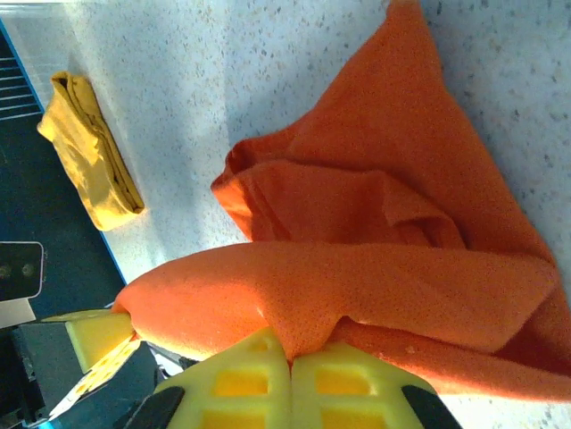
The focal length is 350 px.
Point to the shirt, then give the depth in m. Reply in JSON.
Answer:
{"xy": [401, 223], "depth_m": 0.176}

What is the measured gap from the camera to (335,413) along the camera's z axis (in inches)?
2.29

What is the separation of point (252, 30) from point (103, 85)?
0.288 m

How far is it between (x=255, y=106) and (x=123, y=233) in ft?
1.504

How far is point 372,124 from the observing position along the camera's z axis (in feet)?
0.581

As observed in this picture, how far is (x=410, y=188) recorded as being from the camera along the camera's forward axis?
174mm

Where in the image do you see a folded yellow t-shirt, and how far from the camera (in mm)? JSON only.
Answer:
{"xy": [89, 152], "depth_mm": 496}

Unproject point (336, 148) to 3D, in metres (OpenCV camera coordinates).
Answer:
(0.028, -0.039, 0.196)

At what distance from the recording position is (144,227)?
521 millimetres

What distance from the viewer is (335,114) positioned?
19.0 cm

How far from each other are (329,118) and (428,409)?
161 millimetres

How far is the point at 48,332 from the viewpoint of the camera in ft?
0.724

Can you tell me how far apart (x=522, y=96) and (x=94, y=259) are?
82.0cm

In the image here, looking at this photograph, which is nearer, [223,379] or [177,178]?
[223,379]

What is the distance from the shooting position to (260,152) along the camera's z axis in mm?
257

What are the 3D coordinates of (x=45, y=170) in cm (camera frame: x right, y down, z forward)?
(-49.8, -9.8, 71.2)

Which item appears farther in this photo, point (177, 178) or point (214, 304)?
point (177, 178)

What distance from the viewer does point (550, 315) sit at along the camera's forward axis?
15.1cm

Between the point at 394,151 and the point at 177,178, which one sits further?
the point at 177,178
